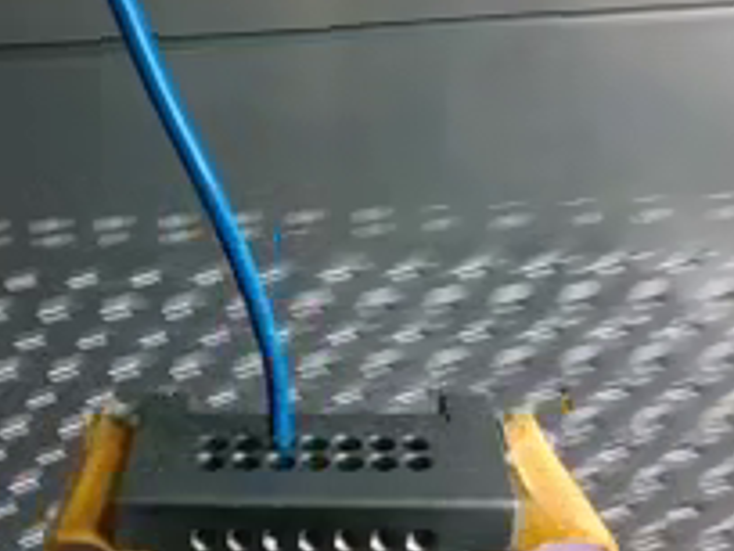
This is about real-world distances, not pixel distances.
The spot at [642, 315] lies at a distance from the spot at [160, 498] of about 0.240m.
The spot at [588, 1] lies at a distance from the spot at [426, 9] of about 0.043m.
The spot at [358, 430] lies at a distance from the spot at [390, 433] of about 0.004m.
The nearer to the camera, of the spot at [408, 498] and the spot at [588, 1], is the spot at [408, 498].
